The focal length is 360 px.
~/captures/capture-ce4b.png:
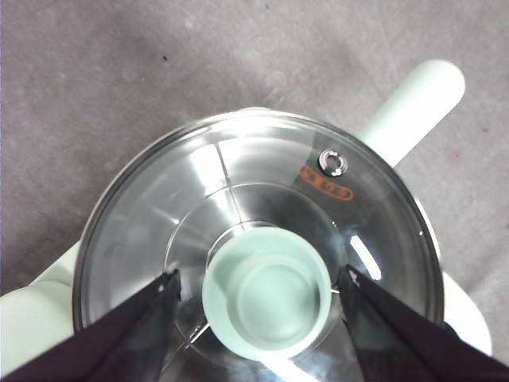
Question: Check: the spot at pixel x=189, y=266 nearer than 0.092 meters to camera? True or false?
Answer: false

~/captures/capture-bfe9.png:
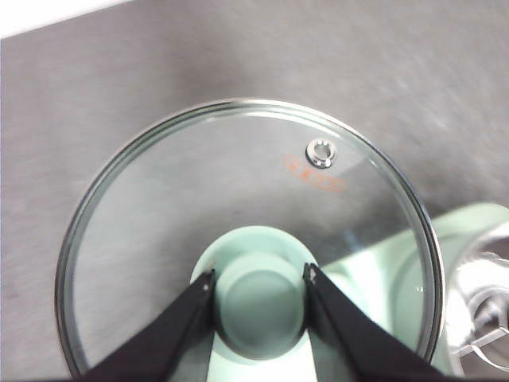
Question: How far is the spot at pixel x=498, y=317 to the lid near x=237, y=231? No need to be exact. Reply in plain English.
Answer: The 3D distance between the spot at pixel x=498, y=317 and the lid near x=237, y=231 comes to 0.26 meters.

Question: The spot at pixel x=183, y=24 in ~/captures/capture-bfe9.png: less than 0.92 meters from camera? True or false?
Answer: true

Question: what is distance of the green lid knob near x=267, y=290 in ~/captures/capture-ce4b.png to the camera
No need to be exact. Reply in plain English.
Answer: The green lid knob near x=267, y=290 in ~/captures/capture-ce4b.png has a depth from the camera of 0.11 meters.

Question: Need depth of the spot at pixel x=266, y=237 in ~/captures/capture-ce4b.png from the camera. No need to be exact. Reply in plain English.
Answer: Relative to the camera, the spot at pixel x=266, y=237 in ~/captures/capture-ce4b.png sits at a depth of 0.13 meters.

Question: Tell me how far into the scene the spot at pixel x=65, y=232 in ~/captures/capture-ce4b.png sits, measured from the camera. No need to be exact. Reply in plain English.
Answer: The spot at pixel x=65, y=232 in ~/captures/capture-ce4b.png appears at a camera distance of 0.29 meters.

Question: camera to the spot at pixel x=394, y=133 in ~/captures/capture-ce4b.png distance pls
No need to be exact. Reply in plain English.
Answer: In camera coordinates, the spot at pixel x=394, y=133 in ~/captures/capture-ce4b.png has a depth of 0.20 meters.

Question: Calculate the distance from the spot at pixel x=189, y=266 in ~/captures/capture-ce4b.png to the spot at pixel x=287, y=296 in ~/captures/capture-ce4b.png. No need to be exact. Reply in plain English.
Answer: The direct distance between the spot at pixel x=189, y=266 in ~/captures/capture-ce4b.png and the spot at pixel x=287, y=296 in ~/captures/capture-ce4b.png works out to 0.09 meters.

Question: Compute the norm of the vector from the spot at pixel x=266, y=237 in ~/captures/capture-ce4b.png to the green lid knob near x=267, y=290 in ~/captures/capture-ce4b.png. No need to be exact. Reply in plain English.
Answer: In the real scene, the spot at pixel x=266, y=237 in ~/captures/capture-ce4b.png and the green lid knob near x=267, y=290 in ~/captures/capture-ce4b.png are separated by 0.02 meters, point to point.

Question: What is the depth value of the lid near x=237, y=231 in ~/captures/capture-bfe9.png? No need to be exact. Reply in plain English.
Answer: From where the picture was taken, the lid near x=237, y=231 in ~/captures/capture-bfe9.png is about 0.13 meters away.

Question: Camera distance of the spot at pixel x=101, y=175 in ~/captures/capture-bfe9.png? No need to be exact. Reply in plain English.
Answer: The range from the camera to the spot at pixel x=101, y=175 in ~/captures/capture-bfe9.png is 0.16 meters.

